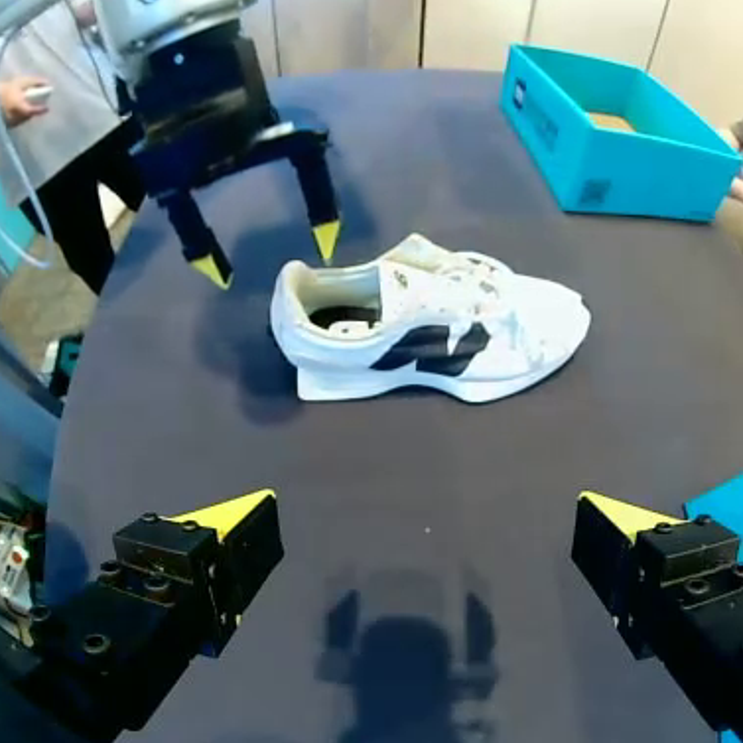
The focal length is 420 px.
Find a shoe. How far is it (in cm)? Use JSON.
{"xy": [430, 324], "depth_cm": 32.0}
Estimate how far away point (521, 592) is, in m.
0.286
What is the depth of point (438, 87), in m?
0.767
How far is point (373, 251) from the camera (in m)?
0.476
